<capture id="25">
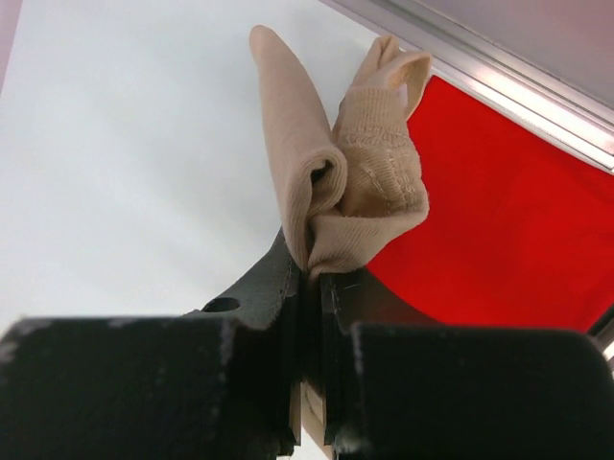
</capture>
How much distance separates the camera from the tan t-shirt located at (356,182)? Approx. 11.6 cm.
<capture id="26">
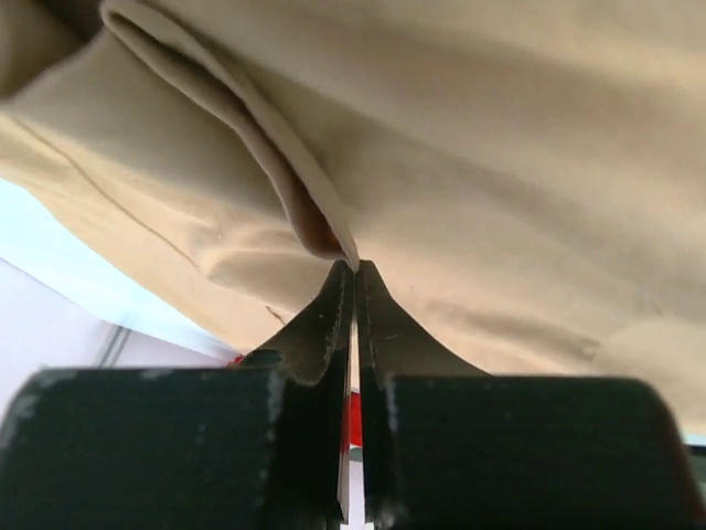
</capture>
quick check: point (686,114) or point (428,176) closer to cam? Point (686,114).
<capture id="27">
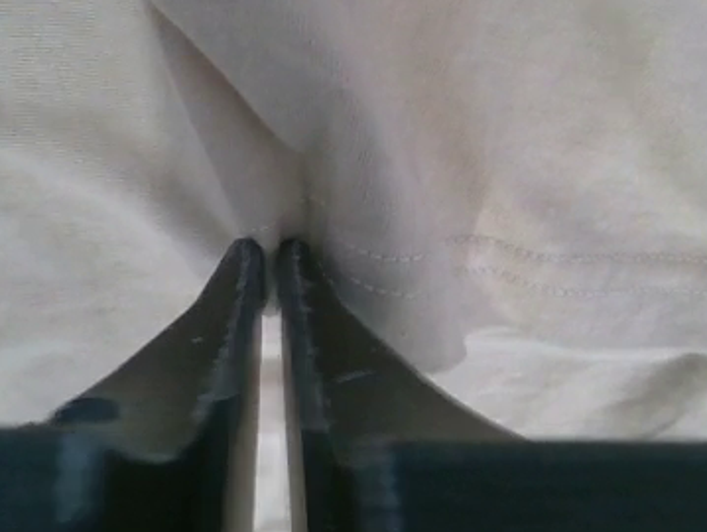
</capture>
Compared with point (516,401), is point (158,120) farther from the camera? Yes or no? No.
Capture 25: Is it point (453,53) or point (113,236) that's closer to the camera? Point (453,53).
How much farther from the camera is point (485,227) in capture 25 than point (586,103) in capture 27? 16.8 cm.
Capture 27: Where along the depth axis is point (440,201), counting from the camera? Approx. 18.6 cm.
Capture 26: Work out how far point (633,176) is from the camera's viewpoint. Approx. 11.8 cm.
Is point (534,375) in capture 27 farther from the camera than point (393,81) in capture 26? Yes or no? Yes.
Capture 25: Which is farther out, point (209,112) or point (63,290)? Point (63,290).
